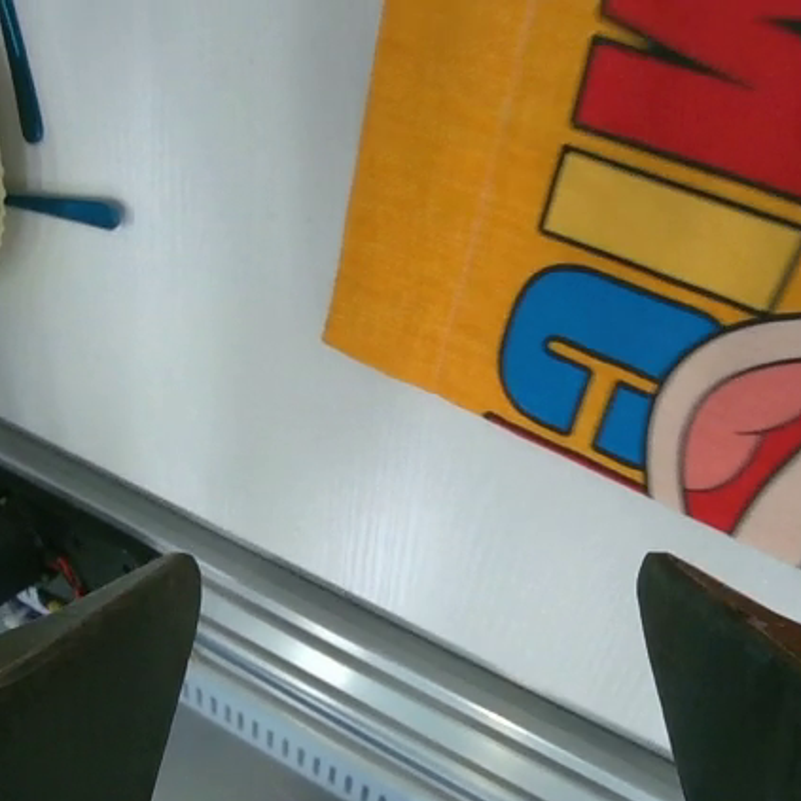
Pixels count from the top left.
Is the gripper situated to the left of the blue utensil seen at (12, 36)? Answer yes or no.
No
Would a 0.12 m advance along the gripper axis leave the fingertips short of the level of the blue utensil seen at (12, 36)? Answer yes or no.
Yes
